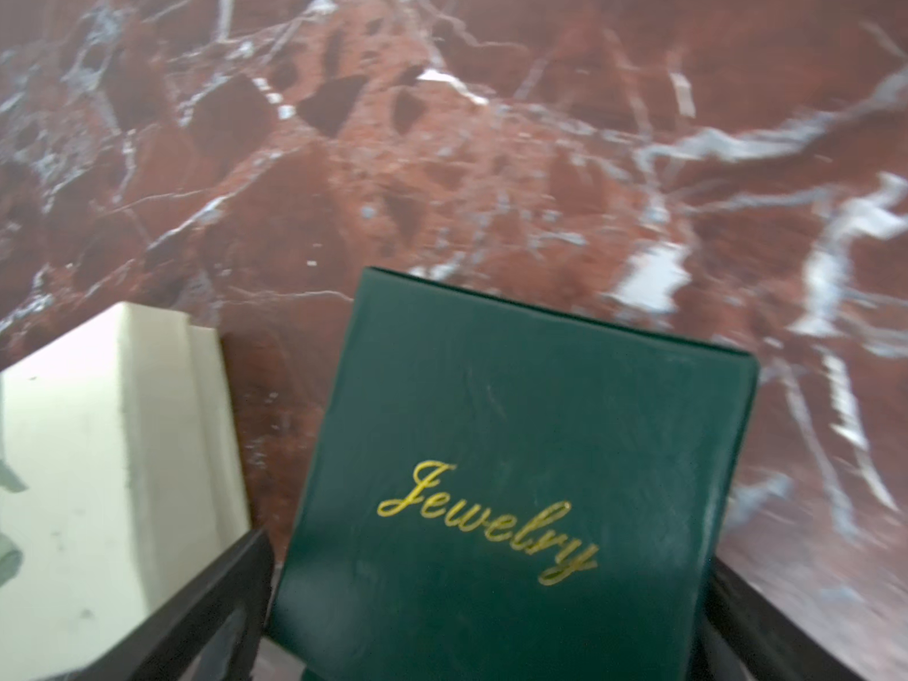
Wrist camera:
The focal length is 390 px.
Move the jaws to point at the marble at x=742, y=169: how far each way? Give it in cm. Number only. Positive means right and up.
7.4, 7.8
What is the projected distance from the fingertips to the marble at x=742, y=169 along the approach direction? Give it in cm. Number only.
5.1
